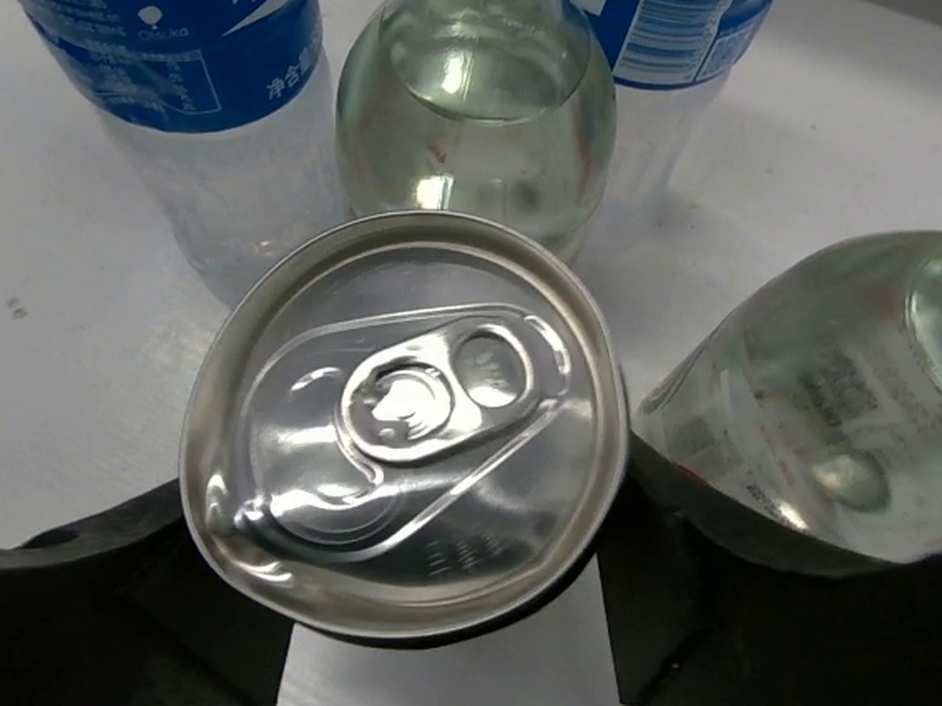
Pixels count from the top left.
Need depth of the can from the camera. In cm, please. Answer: Close to 8.6 cm.
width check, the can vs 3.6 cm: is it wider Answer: Yep.
